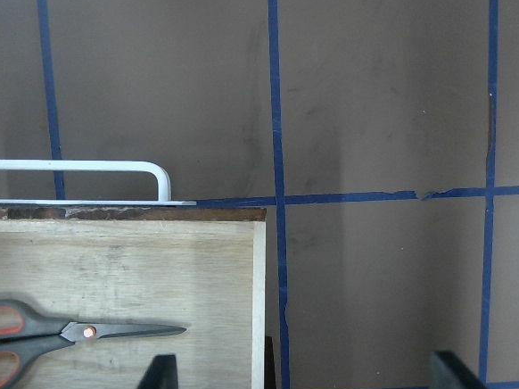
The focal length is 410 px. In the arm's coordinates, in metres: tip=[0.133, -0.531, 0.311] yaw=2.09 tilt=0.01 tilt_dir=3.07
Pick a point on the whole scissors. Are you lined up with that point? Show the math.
Whole scissors: pixel (81, 337)
Where the gripper would land: (278, 237)
Error right in the image ≈ -0.173 m
Error up in the image ≈ -0.066 m
Image right, in the arm's axes = (cos(yaw), sin(yaw)) = (cos(2.09), sin(2.09)) = (-0.496, 0.868)
Image up, in the arm's axes = (-sin(yaw), cos(yaw)) = (-0.868, -0.496)
Move = error right × image right + error up × image up = -0.173 × (-0.496, 0.868) + (-0.066) × (-0.868, -0.496) = (0.143, -0.117) m
Goal = tip + move = (0.133, -0.531) + (0.143, -0.117) = (0.276, -0.648) m
Length of the move = √(0.143² + (-0.117)²) = 0.185 m
Lined up (within 0.02 m)? 0.185 ≥ 0.02, so no
